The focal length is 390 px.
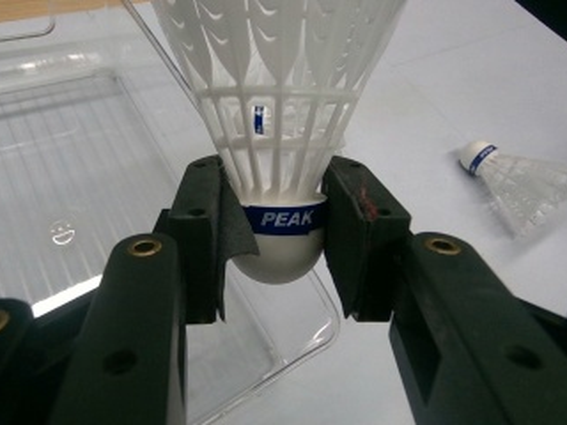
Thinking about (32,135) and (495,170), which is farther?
(495,170)

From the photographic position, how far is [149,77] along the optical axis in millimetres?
294

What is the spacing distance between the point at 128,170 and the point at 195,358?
0.13 metres

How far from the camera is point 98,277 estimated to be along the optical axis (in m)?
0.20

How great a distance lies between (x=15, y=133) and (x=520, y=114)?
17.48 inches

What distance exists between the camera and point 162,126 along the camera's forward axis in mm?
271

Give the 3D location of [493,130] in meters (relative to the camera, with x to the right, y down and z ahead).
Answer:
(0.197, -0.078, 0.377)

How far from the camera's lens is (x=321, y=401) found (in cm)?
20.3

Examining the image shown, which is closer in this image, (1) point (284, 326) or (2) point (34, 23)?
(1) point (284, 326)

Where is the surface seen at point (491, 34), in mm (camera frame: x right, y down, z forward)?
(246, -211, 474)

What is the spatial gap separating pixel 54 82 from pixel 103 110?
44 millimetres

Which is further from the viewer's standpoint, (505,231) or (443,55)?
(443,55)

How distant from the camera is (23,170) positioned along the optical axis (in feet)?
0.73

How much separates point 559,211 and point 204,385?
322mm

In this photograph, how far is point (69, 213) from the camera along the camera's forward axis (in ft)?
0.71

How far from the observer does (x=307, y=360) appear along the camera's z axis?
21.2 cm

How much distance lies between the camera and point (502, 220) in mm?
314
